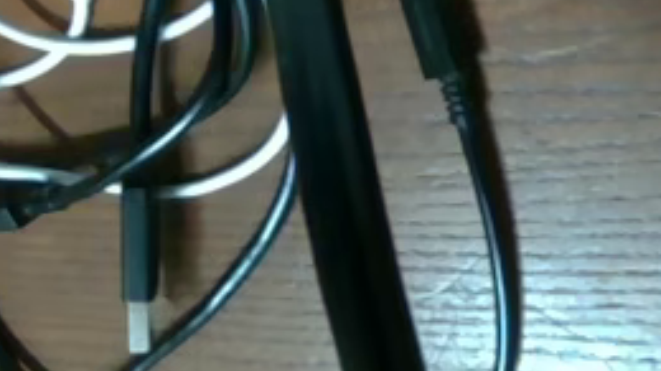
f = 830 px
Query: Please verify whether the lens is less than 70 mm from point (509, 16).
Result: no
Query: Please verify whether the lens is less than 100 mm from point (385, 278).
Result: yes
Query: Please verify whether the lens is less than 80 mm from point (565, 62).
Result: no
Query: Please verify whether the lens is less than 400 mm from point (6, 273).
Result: yes
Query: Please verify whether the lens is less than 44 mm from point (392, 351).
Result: no
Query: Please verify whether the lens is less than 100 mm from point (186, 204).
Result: no
